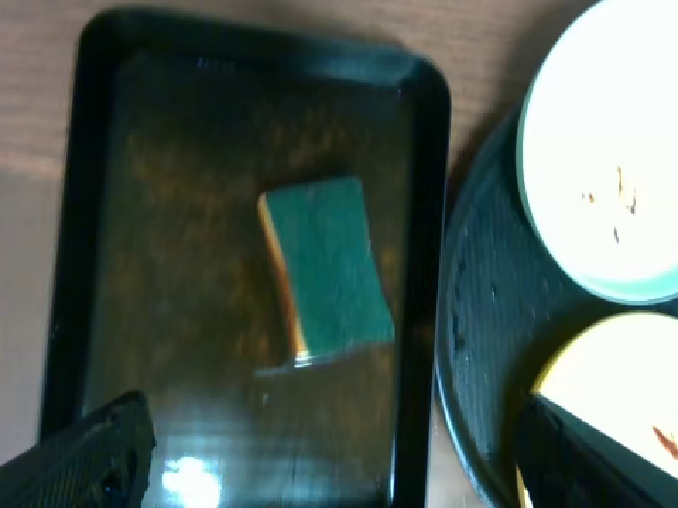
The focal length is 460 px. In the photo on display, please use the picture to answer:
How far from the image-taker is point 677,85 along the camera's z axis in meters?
0.300

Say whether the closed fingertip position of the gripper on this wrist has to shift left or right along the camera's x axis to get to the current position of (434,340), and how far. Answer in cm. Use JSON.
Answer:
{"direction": "right", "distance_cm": 5.5}

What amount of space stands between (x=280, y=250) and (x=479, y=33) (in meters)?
0.195

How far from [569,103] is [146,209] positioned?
261 millimetres

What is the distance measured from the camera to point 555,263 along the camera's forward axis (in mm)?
295

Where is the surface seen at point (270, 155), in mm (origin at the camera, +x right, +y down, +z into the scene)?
(-39, -56, 262)

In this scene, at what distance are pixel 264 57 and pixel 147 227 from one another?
4.53 inches

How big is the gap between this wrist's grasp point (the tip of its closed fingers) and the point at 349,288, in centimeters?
14.7

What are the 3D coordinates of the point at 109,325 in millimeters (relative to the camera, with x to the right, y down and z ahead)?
(-122, 38, 240)

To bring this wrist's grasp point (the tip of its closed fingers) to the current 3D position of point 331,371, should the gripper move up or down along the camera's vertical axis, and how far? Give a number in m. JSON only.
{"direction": "down", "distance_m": 0.034}

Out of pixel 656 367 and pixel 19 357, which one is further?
pixel 656 367

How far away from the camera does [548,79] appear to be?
0.899 feet

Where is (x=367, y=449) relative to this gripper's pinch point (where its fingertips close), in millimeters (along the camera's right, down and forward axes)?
(19, 80, 171)

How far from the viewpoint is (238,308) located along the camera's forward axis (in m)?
0.255

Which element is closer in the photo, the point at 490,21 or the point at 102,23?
the point at 102,23

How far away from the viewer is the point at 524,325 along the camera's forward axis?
28.9cm

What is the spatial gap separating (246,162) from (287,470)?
175 mm

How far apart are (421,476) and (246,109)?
0.229m

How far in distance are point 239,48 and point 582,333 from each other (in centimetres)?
26.3

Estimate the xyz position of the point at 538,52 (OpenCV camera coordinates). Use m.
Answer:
(0.133, -0.134, 0.305)

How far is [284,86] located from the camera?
0.870 ft

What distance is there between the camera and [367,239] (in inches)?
9.63

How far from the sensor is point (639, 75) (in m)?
0.295

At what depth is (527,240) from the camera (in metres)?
0.292
